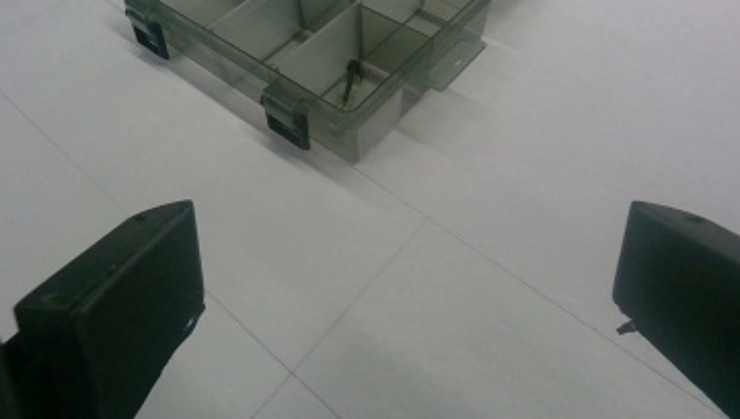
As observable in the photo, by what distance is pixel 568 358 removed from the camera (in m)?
0.18

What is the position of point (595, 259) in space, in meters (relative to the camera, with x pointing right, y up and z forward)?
(0.101, -0.023, 0.202)

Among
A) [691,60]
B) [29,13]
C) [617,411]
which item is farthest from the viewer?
[29,13]

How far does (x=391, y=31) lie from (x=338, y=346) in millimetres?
158

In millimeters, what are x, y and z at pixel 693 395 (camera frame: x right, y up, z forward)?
(125, -72, 175)

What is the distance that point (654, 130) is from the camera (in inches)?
9.32

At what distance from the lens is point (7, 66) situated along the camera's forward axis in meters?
0.28

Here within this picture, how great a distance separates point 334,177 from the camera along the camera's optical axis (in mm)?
228

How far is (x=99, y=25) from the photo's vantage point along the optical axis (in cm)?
29.2

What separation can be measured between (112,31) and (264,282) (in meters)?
0.21

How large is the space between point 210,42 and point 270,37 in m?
0.04

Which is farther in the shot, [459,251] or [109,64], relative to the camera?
[109,64]

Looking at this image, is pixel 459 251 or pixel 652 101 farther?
pixel 652 101

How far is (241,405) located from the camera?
17.6cm

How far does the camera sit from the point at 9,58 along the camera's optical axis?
27.9 centimetres

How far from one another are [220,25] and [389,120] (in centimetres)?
10.1

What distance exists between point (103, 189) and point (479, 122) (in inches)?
7.92

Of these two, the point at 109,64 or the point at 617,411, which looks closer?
the point at 617,411

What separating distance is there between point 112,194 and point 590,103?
0.26 metres

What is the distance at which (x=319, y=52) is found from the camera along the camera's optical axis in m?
0.23

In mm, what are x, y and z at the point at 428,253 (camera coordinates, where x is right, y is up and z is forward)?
(27, -20, 206)

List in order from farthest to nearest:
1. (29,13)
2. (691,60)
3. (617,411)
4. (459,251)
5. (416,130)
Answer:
1. (29,13)
2. (691,60)
3. (416,130)
4. (459,251)
5. (617,411)

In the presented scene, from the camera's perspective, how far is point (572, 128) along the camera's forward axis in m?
0.24
